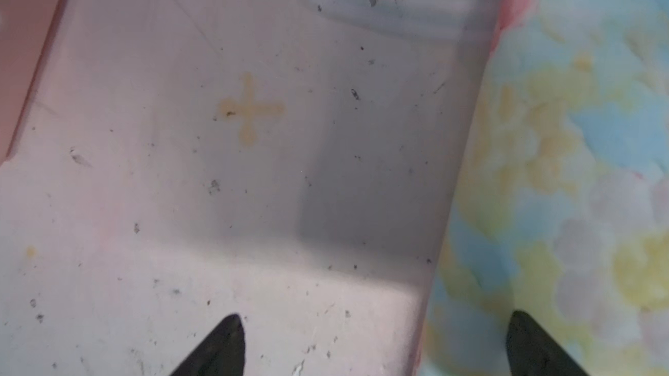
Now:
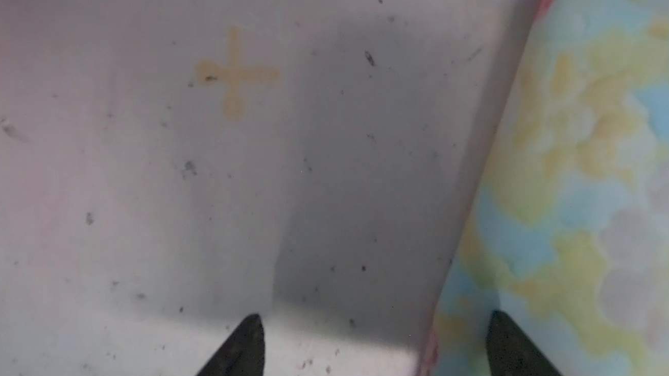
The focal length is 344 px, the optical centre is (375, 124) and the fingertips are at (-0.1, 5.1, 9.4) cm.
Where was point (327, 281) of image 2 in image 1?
[326, 278]
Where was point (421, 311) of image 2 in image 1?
[405, 304]
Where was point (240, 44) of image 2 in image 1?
[253, 85]
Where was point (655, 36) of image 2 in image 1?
[580, 70]
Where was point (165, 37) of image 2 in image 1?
[195, 81]
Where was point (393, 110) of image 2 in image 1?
[375, 135]
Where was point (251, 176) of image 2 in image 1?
[263, 191]
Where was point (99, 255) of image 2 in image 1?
[144, 258]
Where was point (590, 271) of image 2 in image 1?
[547, 276]
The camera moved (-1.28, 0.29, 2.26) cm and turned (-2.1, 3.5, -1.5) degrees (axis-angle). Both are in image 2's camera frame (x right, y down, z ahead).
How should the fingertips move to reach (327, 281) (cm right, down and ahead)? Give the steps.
In image 1: (326, 278)
Lens distortion: small
Without the rotation = (326, 278) rotated by (2.1, -3.5, 1.5) degrees = (301, 263)
Disparity in x = 301 − 327 = -26 px
Pixels from centre = 301 − 375 = -74 px
Depth = (focal length × move right − pixels from centre × move ahead) / disparity = (344 × (-1.28) − (-74) × 2.26) / (-26) = (-440.32 − (-167.24)) / (-26) = -273.08 / (-26) = 10.5 cm
Right of the camera ≈ -1.4 cm
Down from the camera ≈ 4.5 cm
From the fingertips = (right, down, depth) − fingertips = (-1.4, 4.5, 10.5) − (-0.1, 5.1, 9.4) = (-1.3, -0.6, 1.1) cm
Would closing now pinch that exact spot? maybe
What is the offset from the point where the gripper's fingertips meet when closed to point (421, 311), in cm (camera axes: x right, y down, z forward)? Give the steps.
In image 1: (405, 304)
Lens distortion: small
Without the rotation = (405, 304) rotated by (2.1, -3.5, 1.5) degrees = (379, 288)
Disparity in x = 379 − 421 = -42 px
Pixels from centre = 379 − 375 = 4 px
Depth = (focal length × move right − pixels from centre × move ahead) / disparity = (344 × (-1.28) − 4 × 2.26) / (-42) = (-440.32 − 9.04) / (-42) = -449.36 / (-42) = 10.7 cm
Right of the camera ≈ 1.4 cm
Down from the camera ≈ 5.4 cm
From the fingertips = (right, down, depth) − fingertips = (1.4, 5.4, 10.7) − (-0.1, 5.1, 9.4) = (1.5, 0.3, 1.3) cm
Would closing now pinch that exact spot? maybe
